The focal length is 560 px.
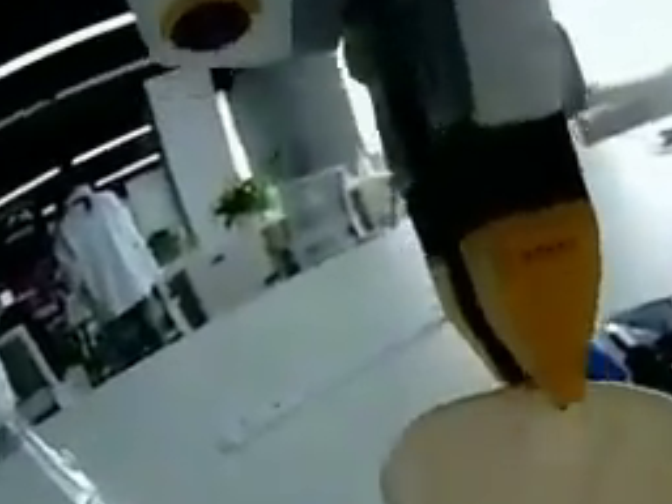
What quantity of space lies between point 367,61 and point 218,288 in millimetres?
3069

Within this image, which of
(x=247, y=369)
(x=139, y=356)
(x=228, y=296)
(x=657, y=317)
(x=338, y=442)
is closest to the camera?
(x=657, y=317)

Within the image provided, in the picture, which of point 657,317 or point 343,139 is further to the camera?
point 343,139

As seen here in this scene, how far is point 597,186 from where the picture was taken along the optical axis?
85.1cm

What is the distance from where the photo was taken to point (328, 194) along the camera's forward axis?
3454mm

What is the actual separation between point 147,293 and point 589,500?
2.77 metres

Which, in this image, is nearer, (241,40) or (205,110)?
(241,40)

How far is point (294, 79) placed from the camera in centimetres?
524.0

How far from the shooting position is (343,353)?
55.4 centimetres

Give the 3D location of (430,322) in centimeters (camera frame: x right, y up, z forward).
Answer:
(9.2, -6.9, 53.7)

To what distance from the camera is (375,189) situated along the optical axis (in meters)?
3.42

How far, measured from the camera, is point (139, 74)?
527.2 cm

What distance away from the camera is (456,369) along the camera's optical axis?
0.41 meters

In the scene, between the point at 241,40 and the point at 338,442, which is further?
the point at 338,442

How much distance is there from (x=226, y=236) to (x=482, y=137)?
10.658ft

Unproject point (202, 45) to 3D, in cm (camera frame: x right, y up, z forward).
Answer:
(-4.2, 5.7, 14.8)

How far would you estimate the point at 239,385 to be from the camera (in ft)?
1.97

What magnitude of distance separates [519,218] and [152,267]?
2.84m

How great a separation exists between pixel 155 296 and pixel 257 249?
765 mm

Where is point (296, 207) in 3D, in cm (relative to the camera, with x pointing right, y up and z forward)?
(-24.7, 26.8, 338.8)

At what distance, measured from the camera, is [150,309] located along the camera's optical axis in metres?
2.73

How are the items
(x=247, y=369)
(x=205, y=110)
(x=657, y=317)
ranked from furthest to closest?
(x=205, y=110)
(x=247, y=369)
(x=657, y=317)

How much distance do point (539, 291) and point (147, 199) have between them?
19.354ft
